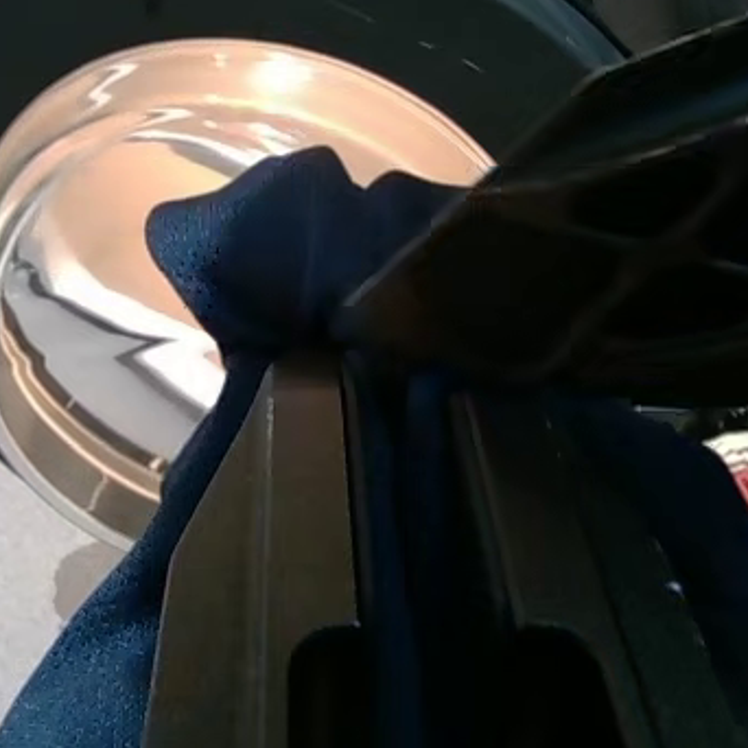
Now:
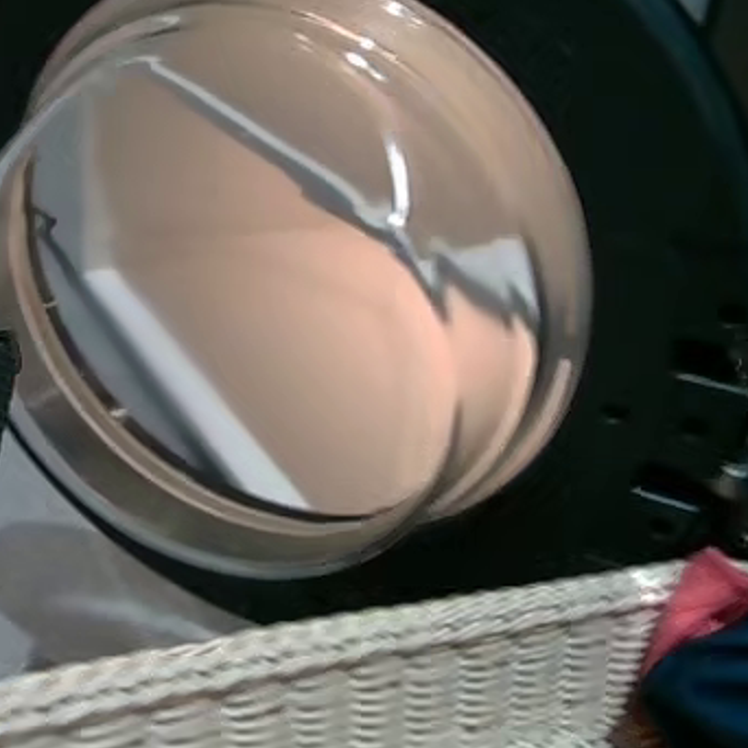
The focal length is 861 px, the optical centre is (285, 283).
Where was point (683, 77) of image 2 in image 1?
[579, 64]
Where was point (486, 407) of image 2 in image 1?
hidden
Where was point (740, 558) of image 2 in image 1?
[734, 439]
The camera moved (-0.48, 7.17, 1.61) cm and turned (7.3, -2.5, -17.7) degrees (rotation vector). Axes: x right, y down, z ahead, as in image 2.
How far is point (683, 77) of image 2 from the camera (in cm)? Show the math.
In image 1: (579, 64)
Lens distortion: small
Without the rotation = (579, 64) rotated by (-7.3, 2.5, 17.7) degrees = (652, 278)
Parallax in y = 278 - 77 = 201 px
Pixels from centre = 278 - 283 = -5 px
Depth = (focal length * move down - pixels from centre * move ahead) / parallax = (861 * 7.17 - (-5) * 1.61) / 201 = (6173.37 - (-8.05)) / 201 = 6181.42 / 201 = 30.8 cm
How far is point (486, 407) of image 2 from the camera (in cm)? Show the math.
In image 1: hidden, so can't triangulate
Estimated depth ≈ 35.4 cm
